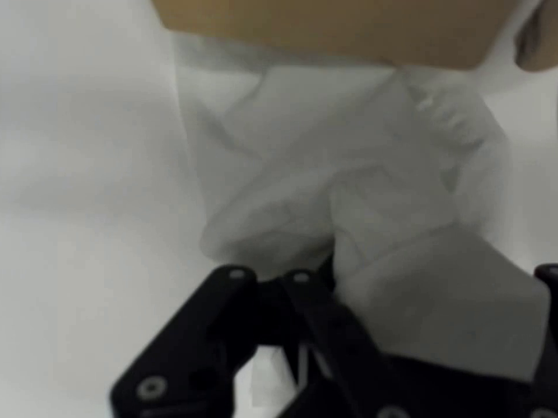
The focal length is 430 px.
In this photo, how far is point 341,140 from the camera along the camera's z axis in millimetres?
143

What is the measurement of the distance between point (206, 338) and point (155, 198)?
0.075 meters

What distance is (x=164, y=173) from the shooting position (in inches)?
6.17

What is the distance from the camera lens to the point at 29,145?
0.505 ft

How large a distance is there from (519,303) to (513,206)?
0.075m

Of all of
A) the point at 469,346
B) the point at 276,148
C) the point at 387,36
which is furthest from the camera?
the point at 276,148

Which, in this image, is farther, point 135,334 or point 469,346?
point 135,334

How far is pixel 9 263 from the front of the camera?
0.158 metres

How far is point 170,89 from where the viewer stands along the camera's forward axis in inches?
6.04

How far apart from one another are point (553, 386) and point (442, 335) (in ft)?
0.081

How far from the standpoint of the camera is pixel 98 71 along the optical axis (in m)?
0.152

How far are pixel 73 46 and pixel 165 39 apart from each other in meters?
0.032

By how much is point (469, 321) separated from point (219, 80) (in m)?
0.110

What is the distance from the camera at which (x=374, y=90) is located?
0.480 feet

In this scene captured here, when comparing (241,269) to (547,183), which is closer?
(241,269)

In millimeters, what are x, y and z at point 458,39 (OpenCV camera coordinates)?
(48, -46, 115)

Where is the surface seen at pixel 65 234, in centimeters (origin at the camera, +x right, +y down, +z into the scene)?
(-7.8, 0.9, 15.8)

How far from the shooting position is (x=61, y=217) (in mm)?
157

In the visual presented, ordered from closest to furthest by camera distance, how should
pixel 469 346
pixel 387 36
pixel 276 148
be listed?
pixel 469 346
pixel 387 36
pixel 276 148

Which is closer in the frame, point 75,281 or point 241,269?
point 241,269

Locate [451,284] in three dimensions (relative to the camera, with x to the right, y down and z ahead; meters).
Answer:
(0.045, 0.020, 0.111)

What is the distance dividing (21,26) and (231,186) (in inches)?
3.57

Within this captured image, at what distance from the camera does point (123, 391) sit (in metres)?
0.082
